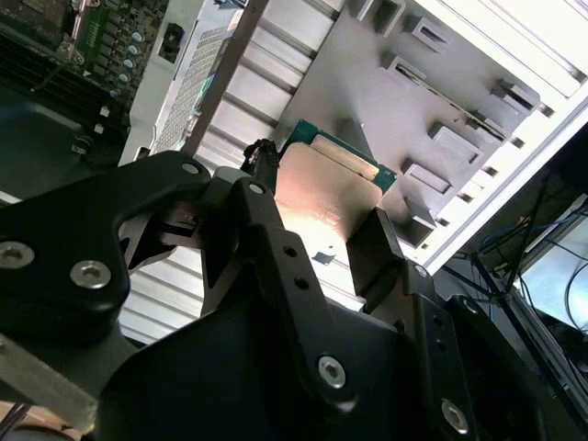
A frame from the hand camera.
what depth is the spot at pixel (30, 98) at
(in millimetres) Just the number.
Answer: 363
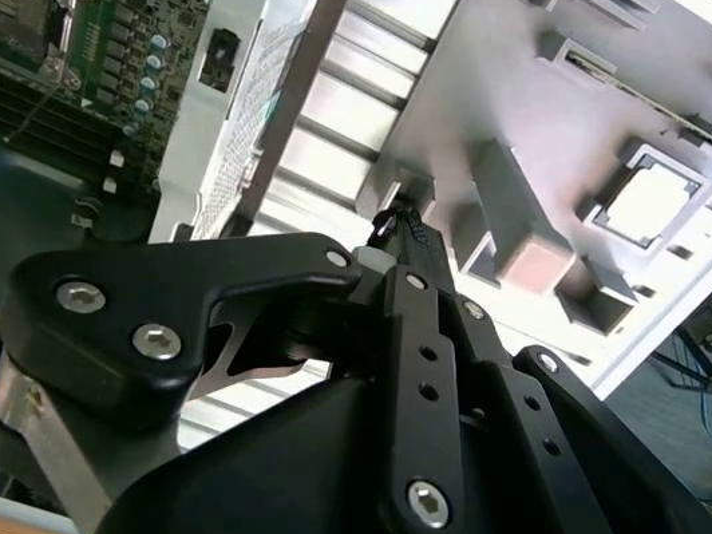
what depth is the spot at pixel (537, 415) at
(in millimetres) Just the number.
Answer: 92
